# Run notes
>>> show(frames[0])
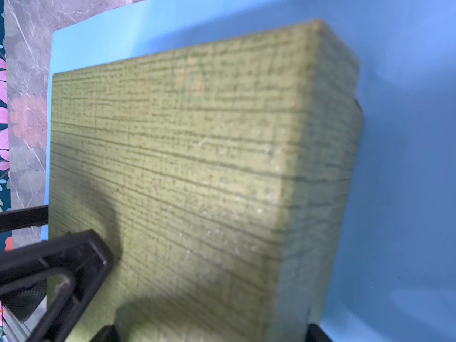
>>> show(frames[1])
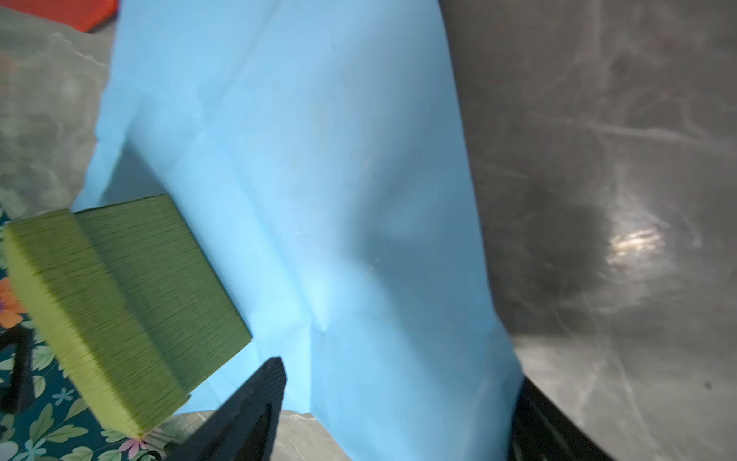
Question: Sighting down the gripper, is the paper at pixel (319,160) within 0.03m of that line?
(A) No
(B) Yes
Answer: A

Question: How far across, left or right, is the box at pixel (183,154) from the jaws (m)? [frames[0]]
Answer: 0.006m to the left

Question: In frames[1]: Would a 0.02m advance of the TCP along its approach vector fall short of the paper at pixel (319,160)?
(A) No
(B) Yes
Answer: B

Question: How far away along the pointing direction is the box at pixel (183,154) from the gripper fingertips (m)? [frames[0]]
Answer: 0.005m

